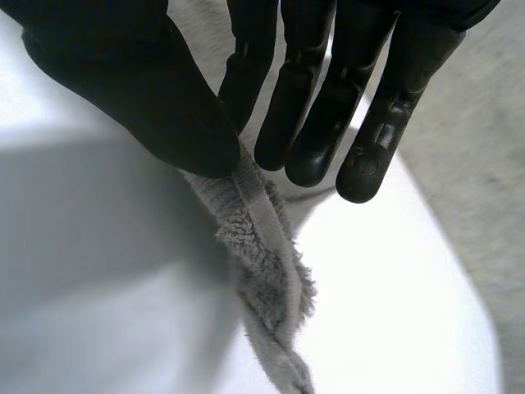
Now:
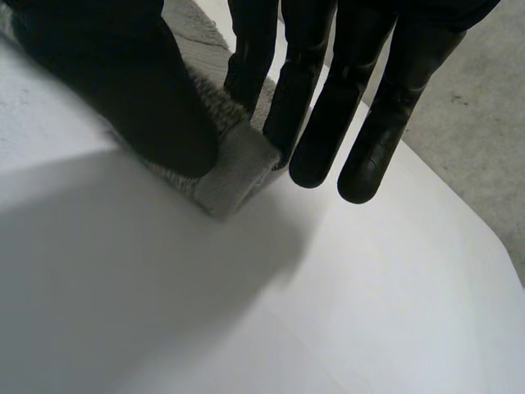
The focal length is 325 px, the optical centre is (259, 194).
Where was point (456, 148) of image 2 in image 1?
[477, 227]
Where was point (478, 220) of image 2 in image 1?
[478, 304]
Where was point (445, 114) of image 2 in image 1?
[476, 192]
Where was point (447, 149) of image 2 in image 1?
[468, 226]
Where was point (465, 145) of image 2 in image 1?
[487, 228]
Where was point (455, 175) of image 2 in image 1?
[468, 252]
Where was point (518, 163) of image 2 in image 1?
out of view
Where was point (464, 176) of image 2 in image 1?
[477, 256]
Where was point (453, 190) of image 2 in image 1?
[461, 266]
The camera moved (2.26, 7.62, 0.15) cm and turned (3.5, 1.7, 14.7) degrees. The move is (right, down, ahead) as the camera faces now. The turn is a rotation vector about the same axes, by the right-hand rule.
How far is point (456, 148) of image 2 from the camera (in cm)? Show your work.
In image 1: (477, 227)
Lens distortion: small
Without the rotation = (477, 227) rotated by (-3.5, -1.7, -14.7) degrees = (468, 192)
Shift in y = 192 - 148 = 44 px
Pixels from centre = 192 - 194 = -2 px
Depth = (focal length * move down - pixels from centre * move ahead) / shift = (325 * 7.62 - (-2) * 0.15) / 44 = (2476.5 - (-0.3)) / 44 = 2476.8 / 44 = 56.3 cm
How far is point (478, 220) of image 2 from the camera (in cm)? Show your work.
In image 1: (478, 304)
Lens distortion: small
Without the rotation = (478, 304) rotated by (-3.5, -1.7, -14.7) degrees = (491, 265)
Shift in y = 265 - 220 = 45 px
Pixels from centre = 265 - 194 = 71 px
Depth = (focal length * move down - pixels from centre * move ahead) / shift = (325 * 7.62 - 71 * 0.15) / 45 = (2476.5 - 10.65) / 45 = 2465.85 / 45 = 54.8 cm
